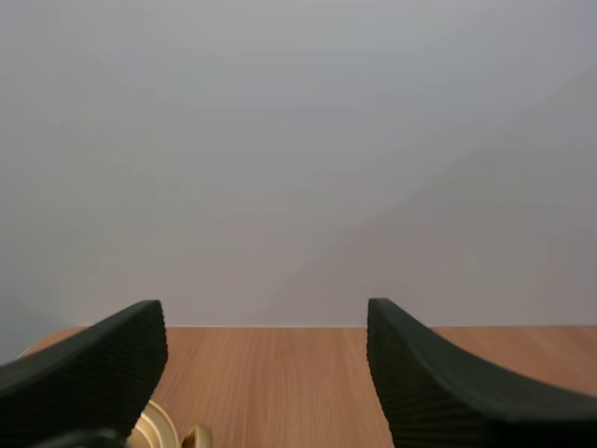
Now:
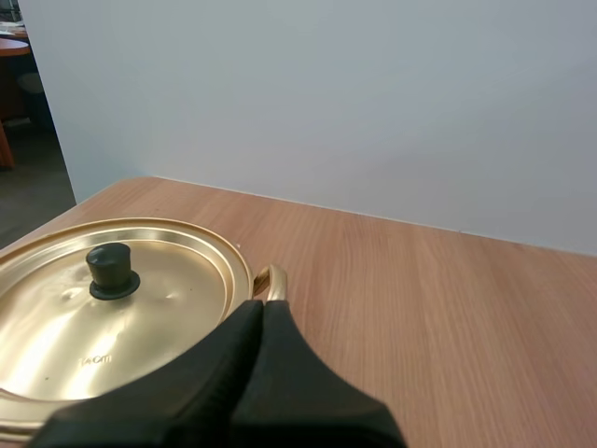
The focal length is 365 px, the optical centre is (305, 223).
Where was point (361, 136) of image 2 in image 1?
[277, 258]
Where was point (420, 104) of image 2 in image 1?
[321, 224]
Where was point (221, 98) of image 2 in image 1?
[141, 244]
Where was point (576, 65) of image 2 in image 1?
[434, 179]
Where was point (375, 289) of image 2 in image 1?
[311, 410]
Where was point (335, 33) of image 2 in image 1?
[236, 178]
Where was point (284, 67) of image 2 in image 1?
[196, 211]
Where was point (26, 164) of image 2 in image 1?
out of view
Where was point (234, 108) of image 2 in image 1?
[154, 251]
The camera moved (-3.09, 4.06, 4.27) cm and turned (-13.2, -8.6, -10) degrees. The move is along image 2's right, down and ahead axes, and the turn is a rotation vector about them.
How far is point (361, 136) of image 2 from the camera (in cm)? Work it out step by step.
Same point in image 1: (277, 258)
Lens distortion: small
Corrected for the turn = (277, 258) rotated by (13.2, 8.6, 10) degrees = (334, 173)
Parallax in y = 173 − 136 = 37 px
Pixels from centre = 173 − 223 = -50 px
Depth = (focal length × move down − pixels from centre × move ahead) ÷ parallax = (365 × 4.06 − (-50) × 4.27) ÷ 37 = (1481.9 − (-213.5)) ÷ 37 = 1695.4 ÷ 37 = 45.8 cm
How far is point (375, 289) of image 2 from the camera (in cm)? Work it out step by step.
Same point in image 1: (311, 410)
Lens distortion: small
Corrected for the turn = (311, 410) rotated by (13.2, 8.6, 10) degrees = (340, 318)
Parallax in x = 340 − 375 = -35 px
Pixels from centre = 340 − 305 = 35 px
Depth = (focal length × move right − pixels from centre × move ahead) ÷ parallax = (365 × (-3.09) − 35 × 4.27) ÷ (-35) = (-1127.85 − 149.45) ÷ (-35) = -1277.3 ÷ (-35) = 36.5 cm
